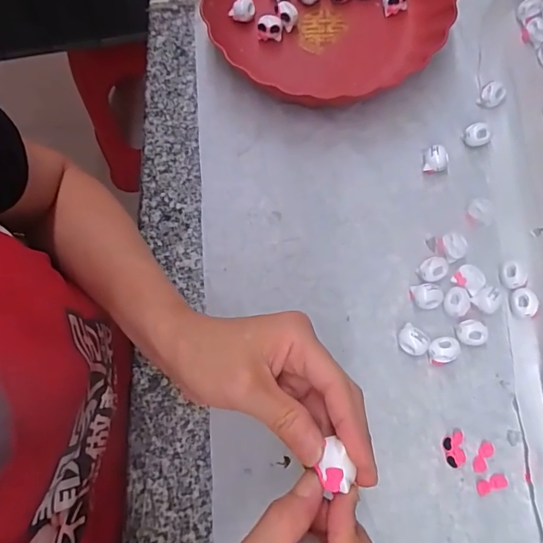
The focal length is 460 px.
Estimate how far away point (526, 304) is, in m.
0.39
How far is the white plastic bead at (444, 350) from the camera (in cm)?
39.2
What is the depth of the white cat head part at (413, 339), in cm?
39.2
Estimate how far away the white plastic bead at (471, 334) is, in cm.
39.5
